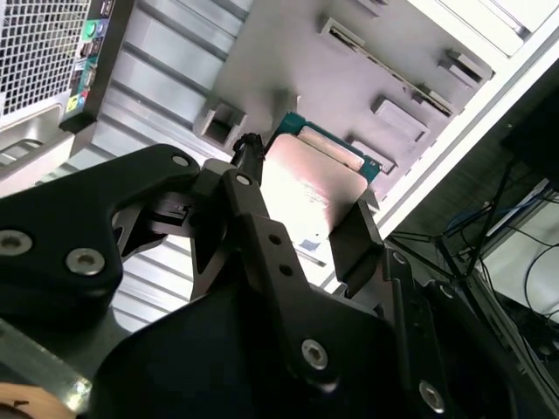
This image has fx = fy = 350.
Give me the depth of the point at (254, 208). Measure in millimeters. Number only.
101
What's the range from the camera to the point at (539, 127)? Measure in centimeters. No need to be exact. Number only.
113
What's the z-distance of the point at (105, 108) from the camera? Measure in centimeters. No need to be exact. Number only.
35
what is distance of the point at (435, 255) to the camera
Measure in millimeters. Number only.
1347
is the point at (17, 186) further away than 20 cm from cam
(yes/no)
yes
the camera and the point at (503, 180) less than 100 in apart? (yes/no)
yes
